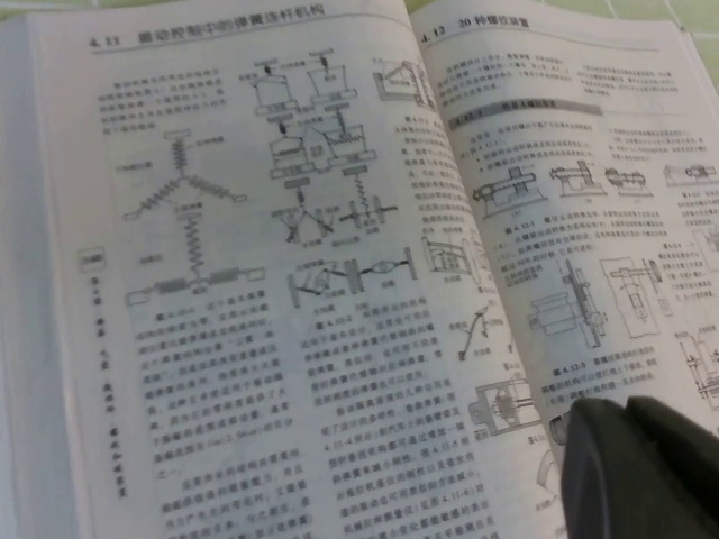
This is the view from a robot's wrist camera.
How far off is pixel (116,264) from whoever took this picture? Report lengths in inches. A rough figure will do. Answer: 9 in, roughly.
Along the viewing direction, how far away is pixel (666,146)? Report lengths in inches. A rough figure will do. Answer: 13 in, roughly.
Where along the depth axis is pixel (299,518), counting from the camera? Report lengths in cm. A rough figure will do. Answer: Looks like 21 cm.
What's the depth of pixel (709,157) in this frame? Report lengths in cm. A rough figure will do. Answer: Its depth is about 34 cm.
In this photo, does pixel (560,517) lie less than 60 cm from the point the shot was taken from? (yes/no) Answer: yes
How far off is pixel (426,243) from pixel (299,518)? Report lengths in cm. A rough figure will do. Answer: About 11 cm.
